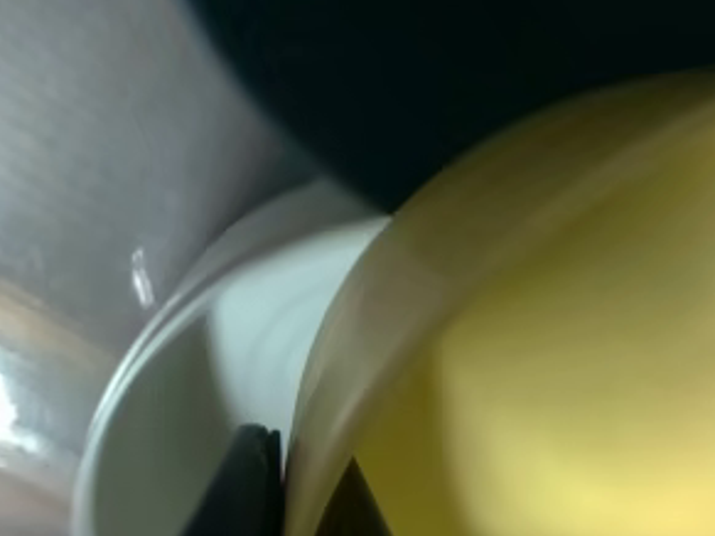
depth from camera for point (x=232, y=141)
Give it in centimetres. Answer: 17.4cm
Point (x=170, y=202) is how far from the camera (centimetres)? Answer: 17.8cm
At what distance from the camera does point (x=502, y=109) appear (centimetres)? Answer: 17.5cm
